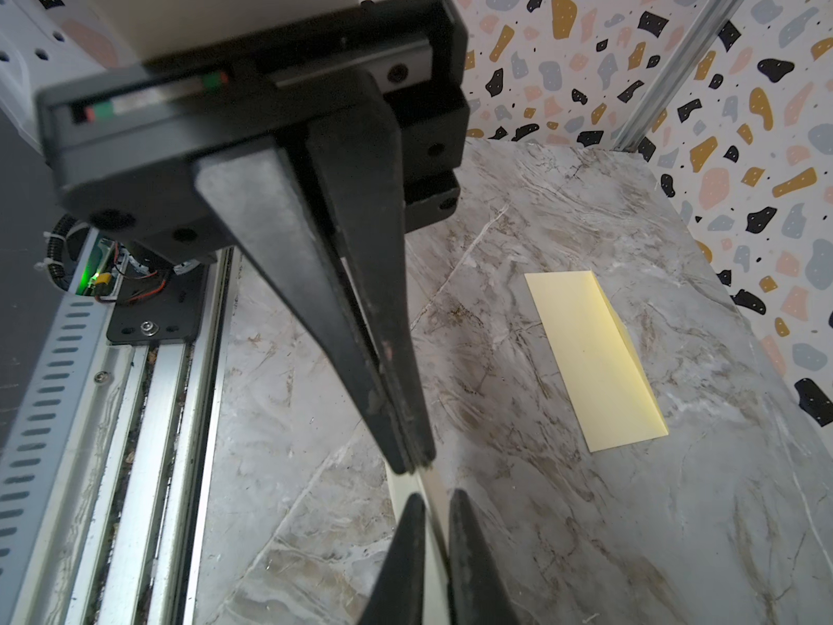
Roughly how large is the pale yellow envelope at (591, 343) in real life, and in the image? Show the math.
Physical size: about 21.8 cm
Endpoints: (564, 271), (629, 442)
Apparent size = sqrt((629 - 564)^2 + (442 - 271)^2) = 183 px
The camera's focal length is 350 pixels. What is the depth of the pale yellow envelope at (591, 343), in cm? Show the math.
Distance = focal length * physical size / apparent size = 350 * 21.8 / 183 = 41.7 cm
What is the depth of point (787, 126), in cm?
50.0
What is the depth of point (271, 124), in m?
0.076
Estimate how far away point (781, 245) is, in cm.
51.3
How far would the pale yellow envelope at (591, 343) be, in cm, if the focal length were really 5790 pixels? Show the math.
Distance = focal length * physical size / apparent size = 5790 * 21.8 / 183 = 689.7 cm
